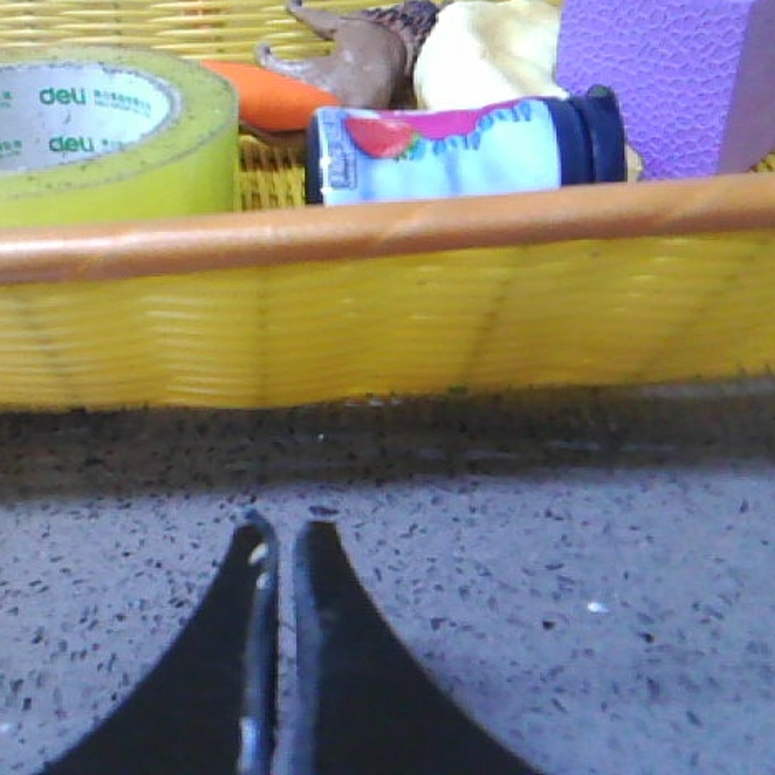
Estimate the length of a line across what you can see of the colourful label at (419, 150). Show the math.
Actual size: about 5.9 cm
Opposite edges: (319, 156), (556, 142)
Apparent size = sqrt((556 - 319)^2 + (156 - 142)^2) = 237 px
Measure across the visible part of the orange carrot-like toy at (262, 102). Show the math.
Actual size: about 2.1 cm
Opposite edges: (253, 128), (273, 71)
Apparent size = sqrt((273 - 253)^2 + (128 - 71)^2) = 60 px
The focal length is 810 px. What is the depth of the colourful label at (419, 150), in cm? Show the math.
Distance = focal length * actual size / apparent size = 810 * 5.9 / 237 = 20.2 cm
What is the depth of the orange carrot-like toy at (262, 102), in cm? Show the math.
Distance = focal length * actual size / apparent size = 810 * 2.1 / 60 = 28.4 cm
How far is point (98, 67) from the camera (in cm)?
23.9
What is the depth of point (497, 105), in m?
0.215
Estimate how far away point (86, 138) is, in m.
0.253
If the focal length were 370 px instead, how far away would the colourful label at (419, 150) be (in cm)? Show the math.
Distance = focal length * actual size / apparent size = 370 * 5.9 / 237 = 9.2 cm
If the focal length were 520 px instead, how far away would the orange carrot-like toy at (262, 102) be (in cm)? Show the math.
Distance = focal length * actual size / apparent size = 520 * 2.1 / 60 = 18.2 cm
